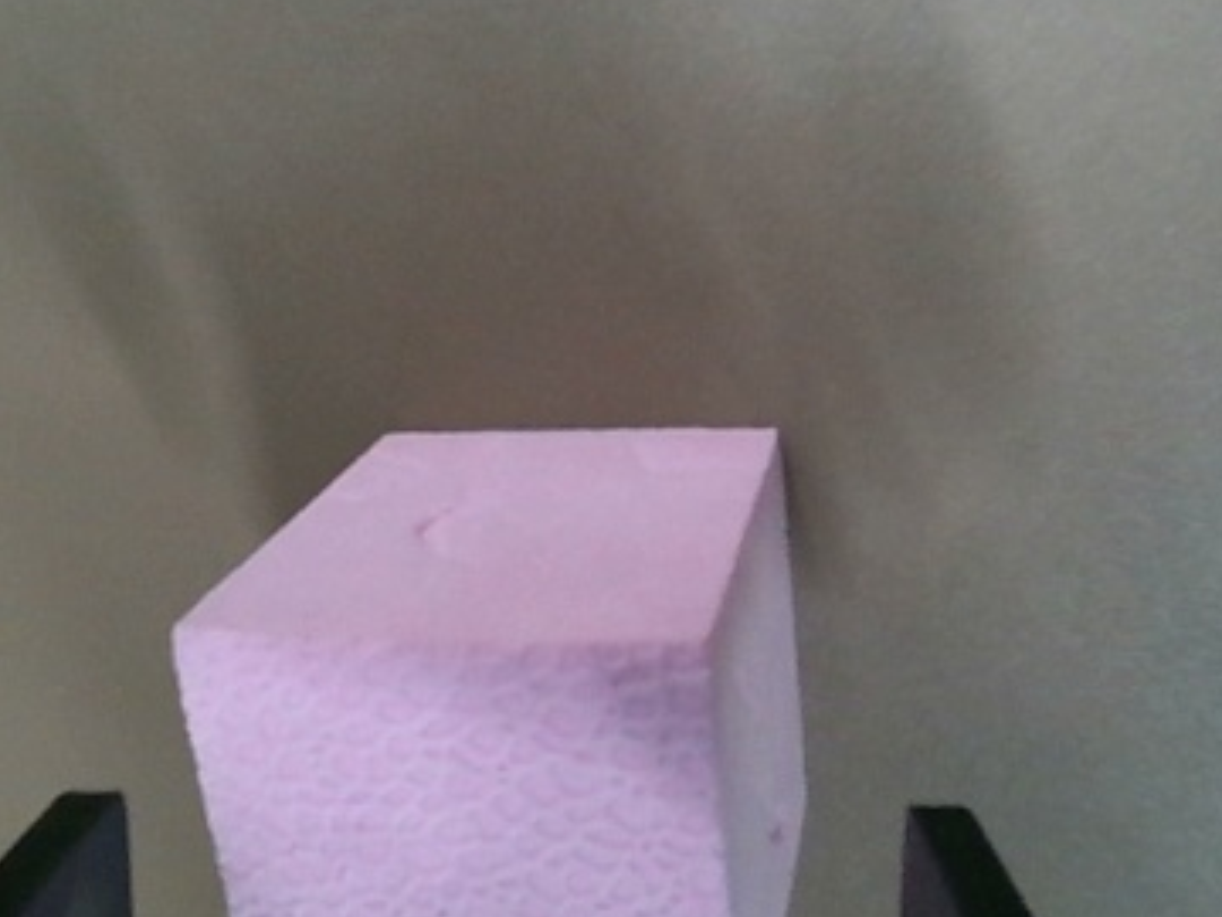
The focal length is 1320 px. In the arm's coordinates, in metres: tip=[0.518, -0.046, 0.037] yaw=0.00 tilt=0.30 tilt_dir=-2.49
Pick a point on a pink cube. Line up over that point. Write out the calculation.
Pink cube: pixel (510, 782)
Going straight down, the gripper lands at: (518, 872)
Gap right in the picture ≈ 0.006 m
Gap up in the picture ≈ 0.026 m
Picture right, in the arm's axes = (cos(yaw), sin(yaw)) = (cos(0.00), sin(0.00)) = (1.000, 0.000)
Picture up, in the arm's axes = (-sin(yaw), cos(yaw)) = (0.000, 1.000)
Move = gap right * picture right + gap up * picture up = 0.006 * (1.000, 0.000) + 0.026 * (0.000, 1.000) = (0.006, 0.026) m
Target = tip + move = (0.518, -0.046) + (0.006, 0.026) = (0.524, -0.020) m
Distance to move = sqrt(0.006^2 + 0.026^2) = 0.027 m
Lined up to begin with (within 0.02 m)? 0.027 >= 0.02, so no
